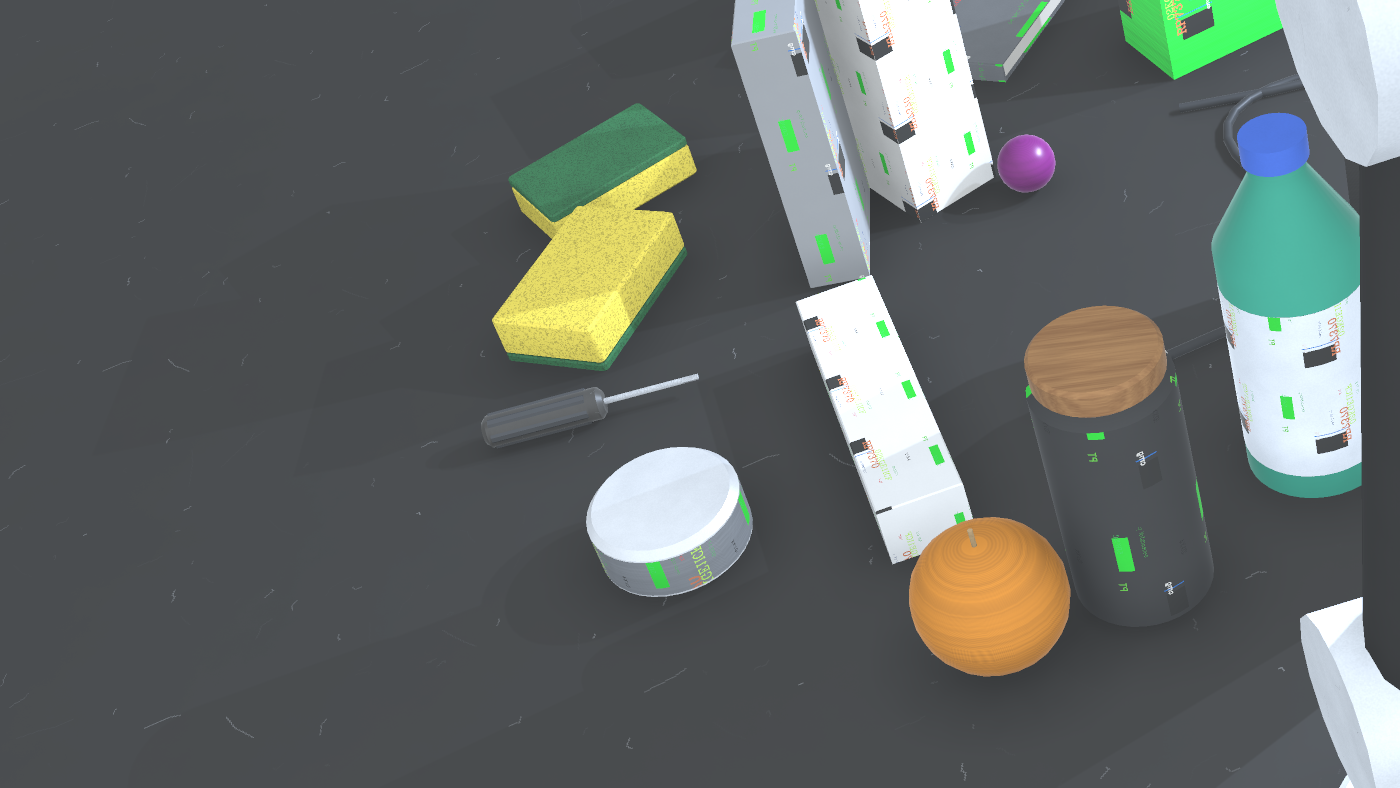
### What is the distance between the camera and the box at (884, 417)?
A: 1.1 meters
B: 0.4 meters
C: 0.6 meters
A

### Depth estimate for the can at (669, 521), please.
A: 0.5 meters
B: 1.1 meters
B

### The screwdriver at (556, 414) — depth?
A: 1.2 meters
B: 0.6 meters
A

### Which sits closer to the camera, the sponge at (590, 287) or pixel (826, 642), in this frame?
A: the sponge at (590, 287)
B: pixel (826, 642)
B

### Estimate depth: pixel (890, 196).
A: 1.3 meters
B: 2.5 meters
A

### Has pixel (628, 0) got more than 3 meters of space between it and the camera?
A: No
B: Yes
A

